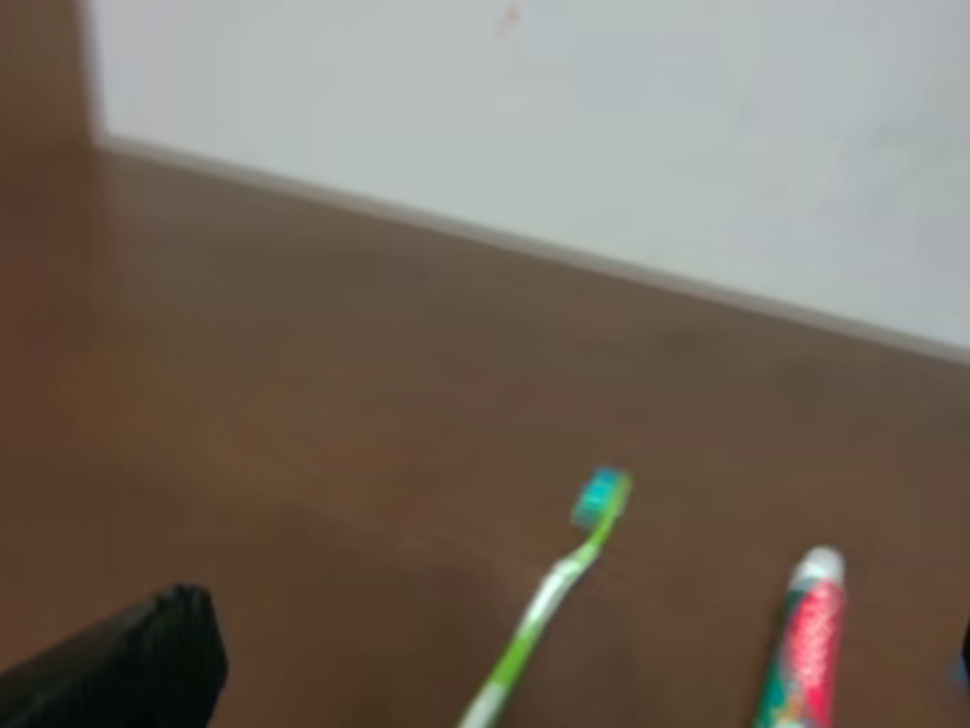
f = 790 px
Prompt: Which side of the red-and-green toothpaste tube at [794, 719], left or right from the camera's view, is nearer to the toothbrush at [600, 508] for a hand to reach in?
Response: left

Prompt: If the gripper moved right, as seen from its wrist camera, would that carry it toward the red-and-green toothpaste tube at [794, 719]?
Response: yes

